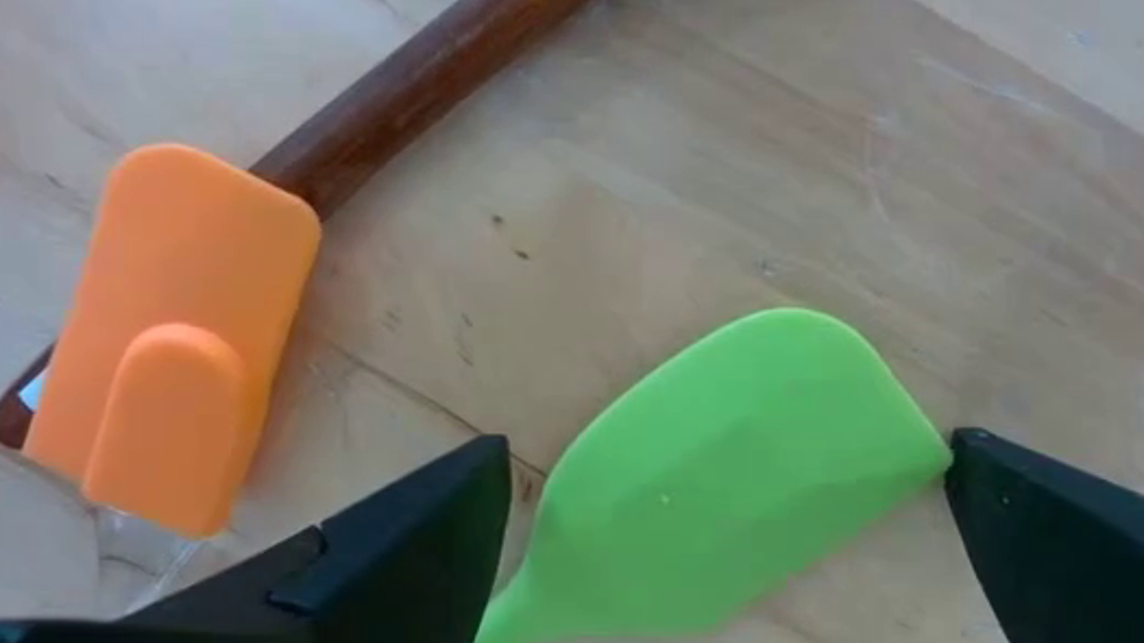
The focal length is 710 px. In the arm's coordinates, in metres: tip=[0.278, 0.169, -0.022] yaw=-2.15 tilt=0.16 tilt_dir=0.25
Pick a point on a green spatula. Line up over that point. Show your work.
Green spatula: pixel (715, 484)
Spot straight below the gripper: (746, 470)
Error right in the picture ≈ -0.005 m
Error up in the picture ≈ 0.002 m
Picture right, in the arm's axes = (cos(yaw), sin(yaw)) = (cos(-2.15), sin(-2.15)) = (-0.547, -0.837)
Picture up, in the arm's axes = (-sin(yaw), cos(yaw)) = (0.837, -0.547)
Move = error right × picture right + error up × picture up = -0.005 × (-0.547, -0.837) + 0.002 × (0.837, -0.547) = (0.004, 0.003) m
New position = tip + move = (0.278, 0.169) + (0.004, 0.003) = (0.282, 0.172) m
Distance to move = √(0.004² + 0.003²) = 0.005 m
Lined up already (within 0.02 m)? 0.005 < 0.02, so yes
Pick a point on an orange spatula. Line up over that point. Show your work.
Orange spatula: pixel (173, 334)
Spot straight below the gripper: (746, 470)
Error right in the picture ≈ -0.077 m
Error up in the picture ≈ 0.023 m
Picture right, in the arm's axes = (cos(yaw), sin(yaw)) = (cos(-2.15), sin(-2.15)) = (-0.547, -0.837)
Picture up, in the arm's axes = (-sin(yaw), cos(yaw)) = (0.837, -0.547)
Move = error right × picture right + error up × picture up = -0.077 × (-0.547, -0.837) + 0.023 × (0.837, -0.547) = (0.061, 0.052) m
New position = tip + move = (0.278, 0.169) + (0.061, 0.052) = (0.339, 0.221) m
Distance to move = √(0.061² + 0.052²) = 0.080 m
Lined up already (within 0.02 m)? 0.080 ≥ 0.02, so no
